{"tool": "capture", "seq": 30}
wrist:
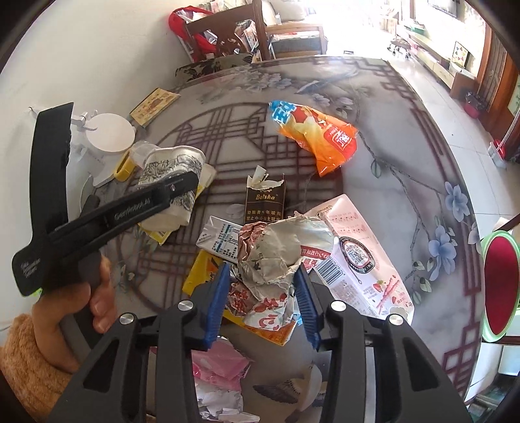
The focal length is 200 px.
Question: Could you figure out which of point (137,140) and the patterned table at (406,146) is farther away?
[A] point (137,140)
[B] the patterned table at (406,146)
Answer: A

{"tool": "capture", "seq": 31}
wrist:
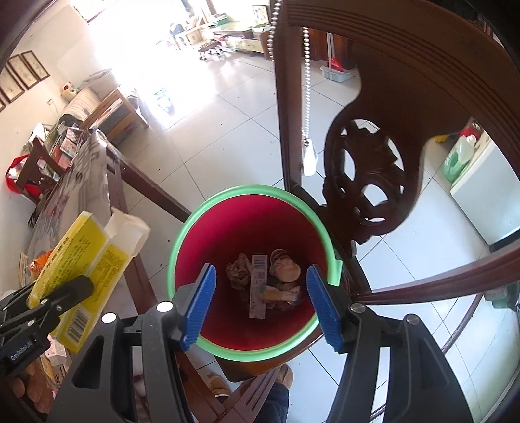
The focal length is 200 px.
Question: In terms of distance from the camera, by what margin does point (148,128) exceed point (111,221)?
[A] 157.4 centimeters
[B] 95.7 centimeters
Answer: A

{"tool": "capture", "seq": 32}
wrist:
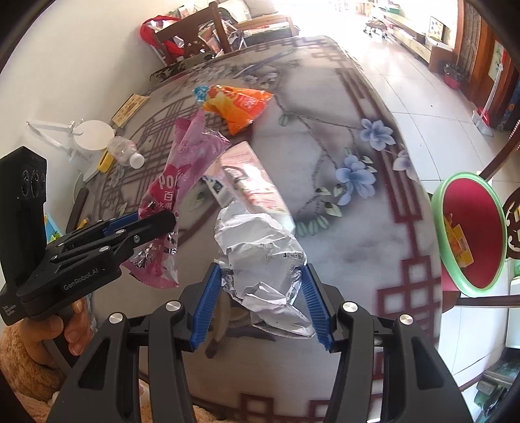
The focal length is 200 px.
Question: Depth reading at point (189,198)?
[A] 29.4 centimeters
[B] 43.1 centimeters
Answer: A

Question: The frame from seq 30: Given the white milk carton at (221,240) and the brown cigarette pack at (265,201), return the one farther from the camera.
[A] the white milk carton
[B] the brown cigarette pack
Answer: B

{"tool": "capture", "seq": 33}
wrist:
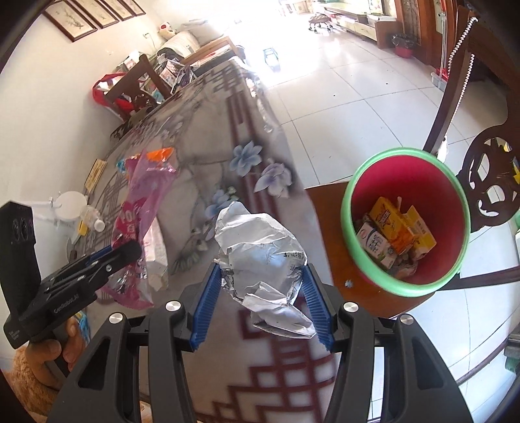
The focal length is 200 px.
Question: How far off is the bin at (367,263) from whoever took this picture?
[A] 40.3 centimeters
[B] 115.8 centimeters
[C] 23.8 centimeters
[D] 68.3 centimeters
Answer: C

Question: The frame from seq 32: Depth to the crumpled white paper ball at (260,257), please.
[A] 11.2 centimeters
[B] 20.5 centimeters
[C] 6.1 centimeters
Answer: A

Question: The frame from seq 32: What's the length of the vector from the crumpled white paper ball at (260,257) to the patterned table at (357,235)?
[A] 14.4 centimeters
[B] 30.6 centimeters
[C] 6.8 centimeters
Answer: A

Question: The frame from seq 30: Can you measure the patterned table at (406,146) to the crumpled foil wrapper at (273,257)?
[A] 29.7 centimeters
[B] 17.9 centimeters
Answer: A

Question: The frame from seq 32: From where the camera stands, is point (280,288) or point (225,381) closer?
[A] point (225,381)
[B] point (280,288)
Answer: B

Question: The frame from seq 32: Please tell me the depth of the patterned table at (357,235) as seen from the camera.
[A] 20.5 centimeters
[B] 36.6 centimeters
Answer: A

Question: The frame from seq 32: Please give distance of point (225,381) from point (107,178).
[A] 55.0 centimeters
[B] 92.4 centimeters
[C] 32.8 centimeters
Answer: A

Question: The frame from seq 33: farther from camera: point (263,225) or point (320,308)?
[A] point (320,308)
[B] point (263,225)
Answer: B

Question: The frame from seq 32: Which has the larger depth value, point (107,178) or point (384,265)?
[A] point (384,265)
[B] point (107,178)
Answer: B

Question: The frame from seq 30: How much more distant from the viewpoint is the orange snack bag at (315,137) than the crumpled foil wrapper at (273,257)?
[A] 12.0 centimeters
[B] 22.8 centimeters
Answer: A

